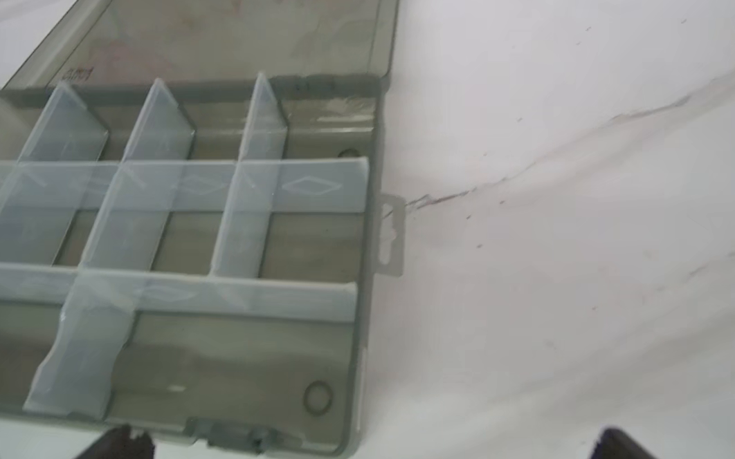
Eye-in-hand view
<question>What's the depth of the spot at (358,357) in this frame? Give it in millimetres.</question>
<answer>211</answer>
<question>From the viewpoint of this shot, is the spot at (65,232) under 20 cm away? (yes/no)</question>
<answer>no</answer>
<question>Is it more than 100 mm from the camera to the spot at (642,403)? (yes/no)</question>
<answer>yes</answer>
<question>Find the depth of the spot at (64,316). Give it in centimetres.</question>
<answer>23.0</answer>
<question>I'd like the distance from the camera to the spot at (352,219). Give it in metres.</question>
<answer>0.292</answer>
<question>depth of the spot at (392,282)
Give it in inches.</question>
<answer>10.8</answer>
